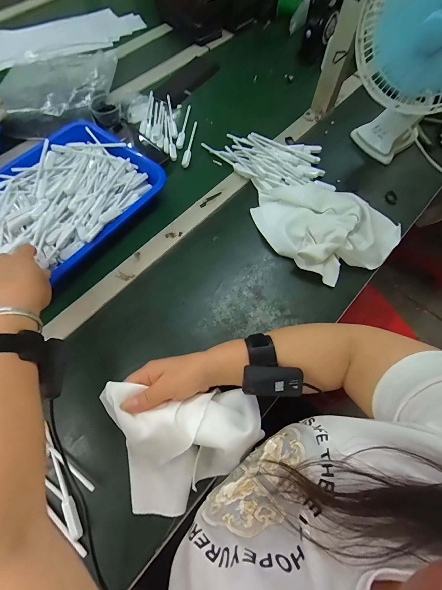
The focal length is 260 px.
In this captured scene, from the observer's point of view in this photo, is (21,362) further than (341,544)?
Yes

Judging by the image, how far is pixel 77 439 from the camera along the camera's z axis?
359mm

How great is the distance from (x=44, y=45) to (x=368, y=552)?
122.5 cm

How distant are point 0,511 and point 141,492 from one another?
0.574ft

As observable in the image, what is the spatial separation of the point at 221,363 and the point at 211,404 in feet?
0.166

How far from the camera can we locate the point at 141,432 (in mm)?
292

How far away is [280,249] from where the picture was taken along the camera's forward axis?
46.5 centimetres

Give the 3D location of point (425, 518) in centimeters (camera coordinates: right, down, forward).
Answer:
(13.4, 14.6, 17.2)

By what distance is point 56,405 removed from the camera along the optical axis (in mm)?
359

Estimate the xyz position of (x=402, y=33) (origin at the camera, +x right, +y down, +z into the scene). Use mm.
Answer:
(294, -423, 426)

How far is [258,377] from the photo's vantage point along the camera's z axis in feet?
0.987

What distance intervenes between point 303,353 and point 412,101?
1.712ft

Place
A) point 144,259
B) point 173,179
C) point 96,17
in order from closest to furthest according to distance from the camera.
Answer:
point 144,259, point 173,179, point 96,17

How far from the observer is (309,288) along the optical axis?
44.9 cm

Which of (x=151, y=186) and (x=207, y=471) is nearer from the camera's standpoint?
(x=207, y=471)

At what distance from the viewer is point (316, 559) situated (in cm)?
18.8

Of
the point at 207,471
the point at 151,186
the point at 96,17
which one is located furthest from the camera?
the point at 96,17

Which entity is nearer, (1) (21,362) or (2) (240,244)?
(1) (21,362)

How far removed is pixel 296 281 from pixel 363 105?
15.89 inches

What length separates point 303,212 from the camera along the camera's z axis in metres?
0.491

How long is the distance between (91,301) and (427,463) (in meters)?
0.451

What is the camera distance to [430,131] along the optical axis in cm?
58.7

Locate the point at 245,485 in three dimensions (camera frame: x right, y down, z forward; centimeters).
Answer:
(2.6, 20.1, 27.9)
